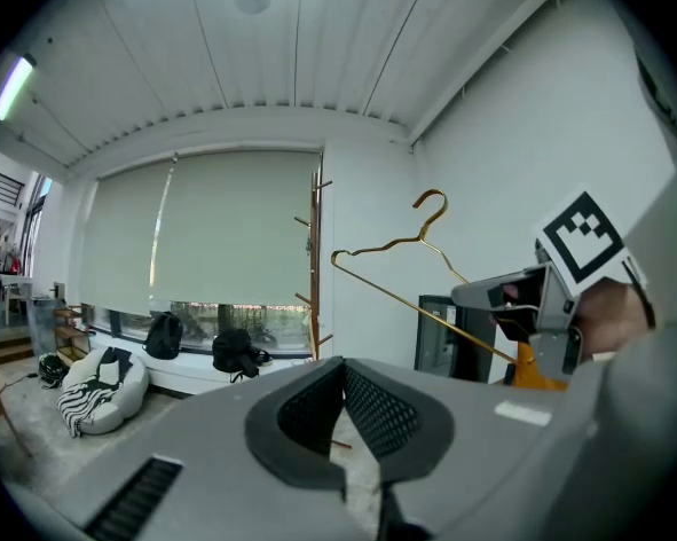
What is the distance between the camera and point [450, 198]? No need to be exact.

Approx. 131 centimeters

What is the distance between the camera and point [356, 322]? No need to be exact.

Approx. 142 centimeters

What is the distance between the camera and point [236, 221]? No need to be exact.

Approx. 149 centimeters

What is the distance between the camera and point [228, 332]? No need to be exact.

Approx. 126 centimeters

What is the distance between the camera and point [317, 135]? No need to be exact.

Approx. 152 centimeters

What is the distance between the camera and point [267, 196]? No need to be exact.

Approx. 156 centimeters

